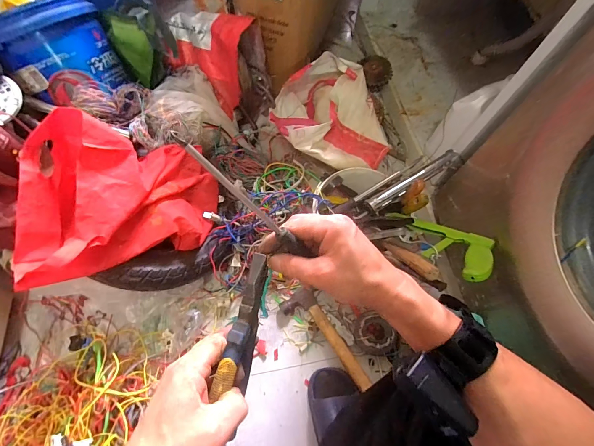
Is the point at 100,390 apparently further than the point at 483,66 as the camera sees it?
No

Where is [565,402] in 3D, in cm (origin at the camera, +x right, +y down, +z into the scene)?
(21.4, 14.3, 24.3)

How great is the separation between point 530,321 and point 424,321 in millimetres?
363

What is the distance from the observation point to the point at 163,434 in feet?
0.76

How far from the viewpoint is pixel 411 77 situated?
101.9cm

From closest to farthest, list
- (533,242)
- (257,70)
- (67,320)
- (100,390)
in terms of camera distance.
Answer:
(533,242)
(100,390)
(67,320)
(257,70)

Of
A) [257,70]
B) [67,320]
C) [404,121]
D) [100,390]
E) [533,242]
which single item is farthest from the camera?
[404,121]

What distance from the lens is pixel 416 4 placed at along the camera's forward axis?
1.12 meters

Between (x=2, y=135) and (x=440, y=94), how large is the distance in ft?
3.59

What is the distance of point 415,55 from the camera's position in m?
1.05

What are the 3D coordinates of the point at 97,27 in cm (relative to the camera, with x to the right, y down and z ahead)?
(-48.6, -47.4, 74.2)

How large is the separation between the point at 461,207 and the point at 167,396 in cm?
66.8

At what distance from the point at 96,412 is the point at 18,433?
145 mm

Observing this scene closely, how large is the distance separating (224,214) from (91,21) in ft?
1.83

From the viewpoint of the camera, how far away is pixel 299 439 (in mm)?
659

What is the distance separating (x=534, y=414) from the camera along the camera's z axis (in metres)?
0.24

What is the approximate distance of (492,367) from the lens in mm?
254

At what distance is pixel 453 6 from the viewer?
1.11m

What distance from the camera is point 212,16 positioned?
79.7 cm

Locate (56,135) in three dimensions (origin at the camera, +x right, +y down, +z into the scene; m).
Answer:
(-0.414, -0.151, 0.525)

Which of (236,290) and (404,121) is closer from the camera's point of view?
(236,290)

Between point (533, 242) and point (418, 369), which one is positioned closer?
point (418, 369)

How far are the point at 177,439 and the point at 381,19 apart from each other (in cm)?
134.1
